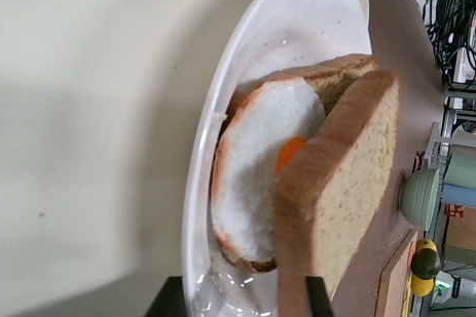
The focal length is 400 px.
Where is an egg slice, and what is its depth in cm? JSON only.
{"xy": [257, 172], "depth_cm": 17.2}
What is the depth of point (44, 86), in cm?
11.7
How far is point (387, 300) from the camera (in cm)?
69.5
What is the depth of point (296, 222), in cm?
15.1
